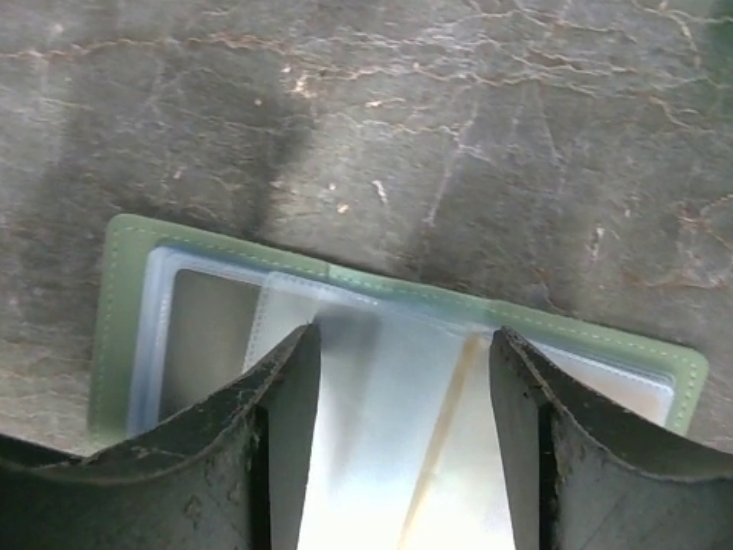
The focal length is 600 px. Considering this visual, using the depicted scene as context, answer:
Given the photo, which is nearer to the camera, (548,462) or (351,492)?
(548,462)

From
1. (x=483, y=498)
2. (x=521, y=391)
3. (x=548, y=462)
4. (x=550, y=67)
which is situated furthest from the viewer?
(x=483, y=498)

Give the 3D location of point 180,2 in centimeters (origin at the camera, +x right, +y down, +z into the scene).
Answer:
(-4.6, -6.8, 15.1)

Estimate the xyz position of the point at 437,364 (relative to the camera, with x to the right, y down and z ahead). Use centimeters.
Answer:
(1.9, 2.4, 16.0)

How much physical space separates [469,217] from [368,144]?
0.104ft

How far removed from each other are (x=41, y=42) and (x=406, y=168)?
100 millimetres

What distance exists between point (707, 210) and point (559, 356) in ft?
0.171

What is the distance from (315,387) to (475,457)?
50 millimetres

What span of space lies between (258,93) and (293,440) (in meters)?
0.088

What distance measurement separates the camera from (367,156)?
152mm

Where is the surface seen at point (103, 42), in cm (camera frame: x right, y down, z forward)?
(-6.7, -5.9, 15.7)

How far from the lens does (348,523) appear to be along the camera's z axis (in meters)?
0.171

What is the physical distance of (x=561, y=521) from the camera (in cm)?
8.1

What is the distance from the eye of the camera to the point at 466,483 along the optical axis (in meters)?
0.162

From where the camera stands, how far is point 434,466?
16.3 cm

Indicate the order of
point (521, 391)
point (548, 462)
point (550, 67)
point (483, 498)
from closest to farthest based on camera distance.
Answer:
point (548, 462)
point (521, 391)
point (550, 67)
point (483, 498)

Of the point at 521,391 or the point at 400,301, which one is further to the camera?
the point at 400,301

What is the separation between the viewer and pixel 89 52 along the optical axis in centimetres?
15.8

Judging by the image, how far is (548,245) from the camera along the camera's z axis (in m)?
0.150

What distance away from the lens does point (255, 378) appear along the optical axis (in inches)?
4.35

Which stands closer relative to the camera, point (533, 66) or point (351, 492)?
point (533, 66)

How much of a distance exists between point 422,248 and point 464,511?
7.4cm

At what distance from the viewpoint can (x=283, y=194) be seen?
0.158 meters
